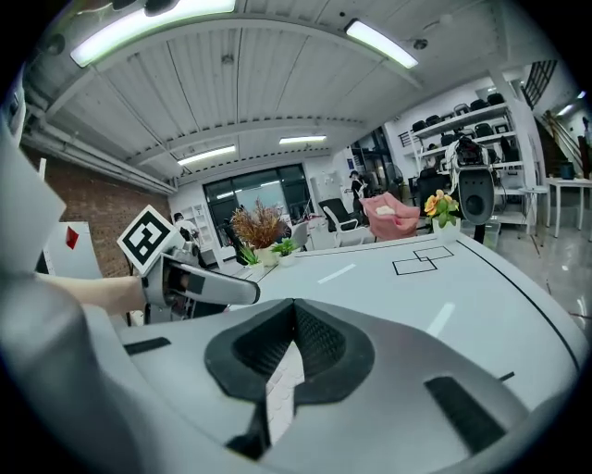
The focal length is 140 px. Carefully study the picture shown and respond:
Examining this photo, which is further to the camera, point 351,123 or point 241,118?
point 351,123

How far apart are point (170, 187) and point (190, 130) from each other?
1.93 m

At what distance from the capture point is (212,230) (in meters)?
3.85

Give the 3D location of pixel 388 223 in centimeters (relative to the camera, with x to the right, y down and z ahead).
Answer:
(117.2, -11.5, 157.5)

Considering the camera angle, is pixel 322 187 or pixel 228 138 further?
pixel 322 187

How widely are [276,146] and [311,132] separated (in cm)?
105.3

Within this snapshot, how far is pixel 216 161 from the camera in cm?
332.9

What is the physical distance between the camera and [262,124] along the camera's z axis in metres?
2.26

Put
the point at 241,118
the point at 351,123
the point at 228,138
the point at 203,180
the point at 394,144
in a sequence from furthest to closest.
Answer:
1. the point at 394,144
2. the point at 203,180
3. the point at 351,123
4. the point at 228,138
5. the point at 241,118

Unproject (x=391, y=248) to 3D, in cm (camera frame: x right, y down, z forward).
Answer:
(30.6, 5.1, 39.1)

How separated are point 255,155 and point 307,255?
4.14m

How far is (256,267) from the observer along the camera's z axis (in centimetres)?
46.9

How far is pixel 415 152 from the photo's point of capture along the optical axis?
1.91 meters

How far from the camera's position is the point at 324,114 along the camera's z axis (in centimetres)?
246.3

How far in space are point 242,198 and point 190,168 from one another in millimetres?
1745

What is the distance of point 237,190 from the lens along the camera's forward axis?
3986 mm

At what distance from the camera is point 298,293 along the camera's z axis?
32.5 cm

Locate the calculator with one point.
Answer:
(283, 384)
